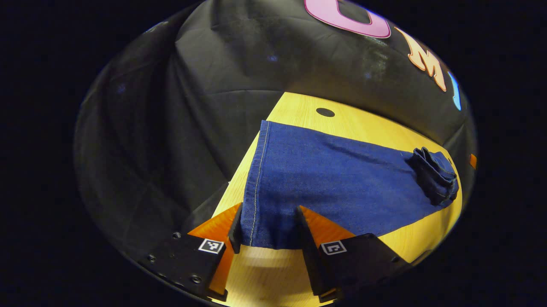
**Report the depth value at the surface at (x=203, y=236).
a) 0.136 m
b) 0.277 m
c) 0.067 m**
c)

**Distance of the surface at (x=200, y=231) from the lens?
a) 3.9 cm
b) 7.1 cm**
b)

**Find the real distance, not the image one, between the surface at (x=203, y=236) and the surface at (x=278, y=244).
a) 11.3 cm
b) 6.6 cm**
b)

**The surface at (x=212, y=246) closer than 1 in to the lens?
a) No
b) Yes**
a)

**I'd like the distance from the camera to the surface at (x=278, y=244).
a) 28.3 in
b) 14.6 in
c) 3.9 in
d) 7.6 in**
c)

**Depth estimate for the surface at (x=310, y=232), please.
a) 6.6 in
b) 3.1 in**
b)

